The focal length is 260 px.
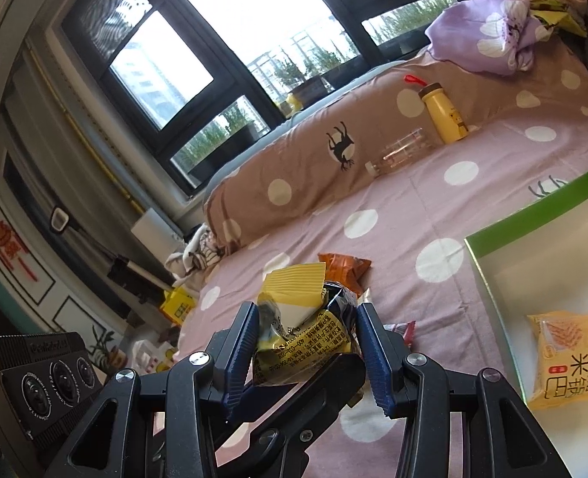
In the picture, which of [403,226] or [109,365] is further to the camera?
[109,365]

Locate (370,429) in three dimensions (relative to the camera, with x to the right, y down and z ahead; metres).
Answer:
(0.070, 0.180, 0.192)

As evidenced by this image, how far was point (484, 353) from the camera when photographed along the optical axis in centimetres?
17.6

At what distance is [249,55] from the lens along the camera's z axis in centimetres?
106.2

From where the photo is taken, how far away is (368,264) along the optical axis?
1.203 ft

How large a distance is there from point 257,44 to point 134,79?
74.1 cm

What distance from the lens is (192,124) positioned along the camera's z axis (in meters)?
1.213

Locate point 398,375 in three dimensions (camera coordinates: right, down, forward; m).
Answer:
(0.032, 0.042, 0.068)

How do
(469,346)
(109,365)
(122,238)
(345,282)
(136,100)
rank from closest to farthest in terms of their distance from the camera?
(469,346) → (345,282) → (136,100) → (122,238) → (109,365)

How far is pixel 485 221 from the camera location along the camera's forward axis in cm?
27.8

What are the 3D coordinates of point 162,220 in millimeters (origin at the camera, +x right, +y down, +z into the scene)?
(-654, -92, 1192)

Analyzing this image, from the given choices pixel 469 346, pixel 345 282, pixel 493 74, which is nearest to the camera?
pixel 469 346

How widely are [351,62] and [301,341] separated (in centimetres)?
134.1

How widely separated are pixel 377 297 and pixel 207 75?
1314mm

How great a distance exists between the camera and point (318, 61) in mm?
1091

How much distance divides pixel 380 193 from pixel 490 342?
36.4 centimetres

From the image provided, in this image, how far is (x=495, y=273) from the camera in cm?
22.0

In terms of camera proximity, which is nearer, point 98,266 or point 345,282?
point 345,282

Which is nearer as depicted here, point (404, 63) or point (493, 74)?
point (493, 74)

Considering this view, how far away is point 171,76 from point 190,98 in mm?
193

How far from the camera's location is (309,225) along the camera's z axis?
1.914ft

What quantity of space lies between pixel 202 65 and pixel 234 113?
0.319 m

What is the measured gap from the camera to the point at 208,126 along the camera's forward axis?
1.276 m
